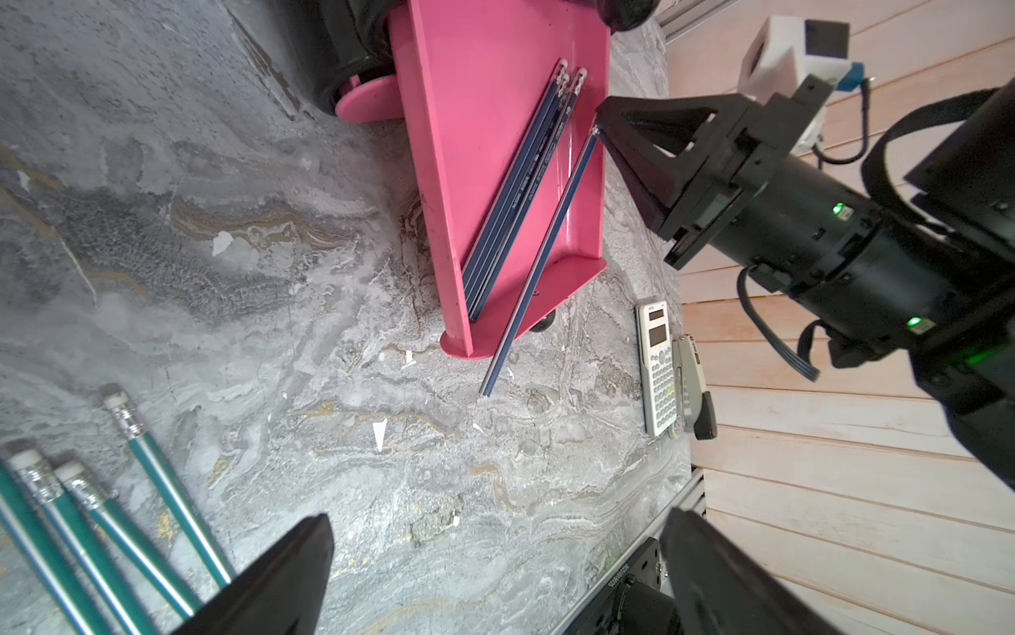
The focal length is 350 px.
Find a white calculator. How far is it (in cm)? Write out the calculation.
Location: (653, 314)
Edge pixels: (652, 302), (665, 429)
Apparent size = sqrt((665 - 652)**2 + (429 - 302)**2) = 128 px
Actual size ~ 17.1 cm
Distance from the camera = focal length * actual size / apparent size = 350 * 17.1 / 128 = 46.8 cm
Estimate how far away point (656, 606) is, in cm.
38.9
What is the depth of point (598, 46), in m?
0.243
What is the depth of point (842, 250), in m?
0.176
